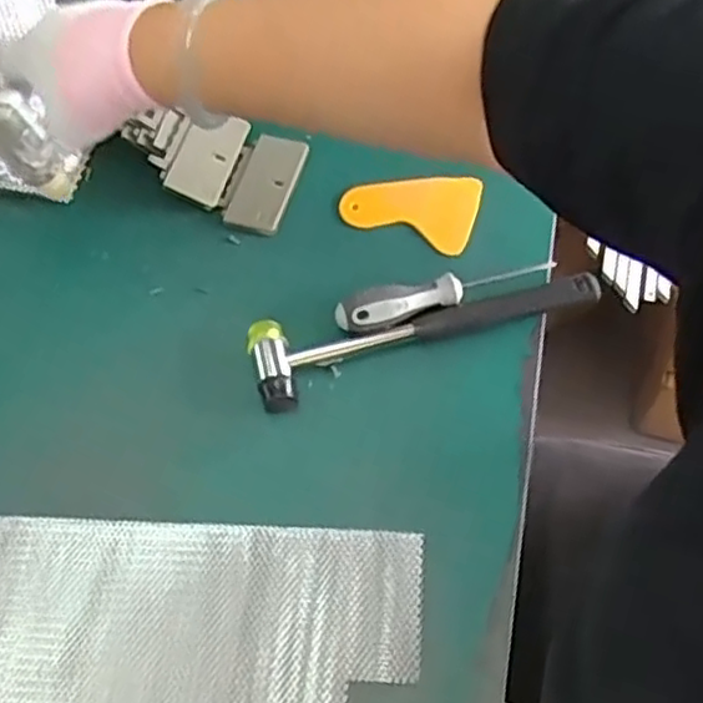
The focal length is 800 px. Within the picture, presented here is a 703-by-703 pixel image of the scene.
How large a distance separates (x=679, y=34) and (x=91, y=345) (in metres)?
0.43

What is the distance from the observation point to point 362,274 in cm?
59.2

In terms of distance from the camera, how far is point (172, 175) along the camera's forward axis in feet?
2.00

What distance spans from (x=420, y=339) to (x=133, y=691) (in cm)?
28.4

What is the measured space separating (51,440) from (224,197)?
219 mm

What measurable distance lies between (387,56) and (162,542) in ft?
1.03

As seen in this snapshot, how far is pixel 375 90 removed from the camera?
1.395ft

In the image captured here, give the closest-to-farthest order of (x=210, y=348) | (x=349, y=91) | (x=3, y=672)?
1. (x=349, y=91)
2. (x=3, y=672)
3. (x=210, y=348)

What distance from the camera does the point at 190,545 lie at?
0.50 m

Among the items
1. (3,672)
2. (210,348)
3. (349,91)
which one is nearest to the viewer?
(349,91)

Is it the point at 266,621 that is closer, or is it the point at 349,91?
the point at 349,91

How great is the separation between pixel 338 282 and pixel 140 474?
0.19 metres

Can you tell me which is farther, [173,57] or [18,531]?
[18,531]

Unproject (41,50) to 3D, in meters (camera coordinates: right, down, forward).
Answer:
(-0.177, -0.172, 0.476)

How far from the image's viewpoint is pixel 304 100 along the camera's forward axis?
44.9 cm

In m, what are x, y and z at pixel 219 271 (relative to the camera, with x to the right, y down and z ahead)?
(-0.097, -0.059, 0.600)

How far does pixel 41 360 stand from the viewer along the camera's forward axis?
1.897 feet

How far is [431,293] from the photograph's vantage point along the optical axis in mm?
551

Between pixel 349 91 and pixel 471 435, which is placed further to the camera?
pixel 471 435

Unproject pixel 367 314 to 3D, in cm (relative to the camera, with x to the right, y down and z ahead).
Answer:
(1.1, -2.5, 54.5)

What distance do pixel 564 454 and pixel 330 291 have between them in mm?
262

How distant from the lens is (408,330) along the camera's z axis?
0.55 meters

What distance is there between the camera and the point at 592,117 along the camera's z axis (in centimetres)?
32.5
